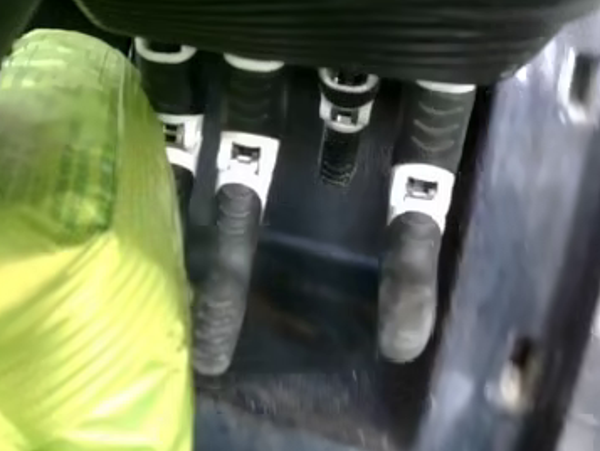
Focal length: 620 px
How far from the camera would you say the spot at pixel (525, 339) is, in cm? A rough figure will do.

18 cm

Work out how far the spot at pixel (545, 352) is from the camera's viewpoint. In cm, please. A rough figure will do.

18 cm

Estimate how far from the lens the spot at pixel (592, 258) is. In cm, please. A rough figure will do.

16 cm

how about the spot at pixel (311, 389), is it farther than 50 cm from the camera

No

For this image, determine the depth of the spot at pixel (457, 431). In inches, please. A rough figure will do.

8 in

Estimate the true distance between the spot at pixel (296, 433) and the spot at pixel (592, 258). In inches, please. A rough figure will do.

4 in

